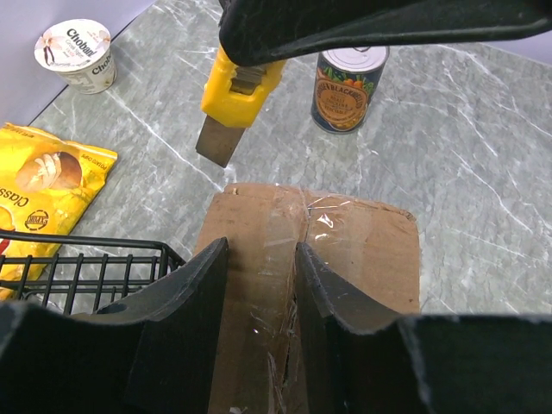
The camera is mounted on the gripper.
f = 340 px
With +z pointing forward from the camera, does the yellow utility knife seen at (239, 86) have the greater z coordinate compared with the can seen at (349, 78)?
Answer:
No
A curtain drawn across the picture starting from the left side would cover which first, the can seen at (349, 78) or the yellow utility knife seen at (239, 86)?
Answer:
The yellow utility knife
Which way do you tap the yellow utility knife seen at (239, 86), left or right in this view, to open the gap between it and the can seen at (349, 78)?
Answer:
Left
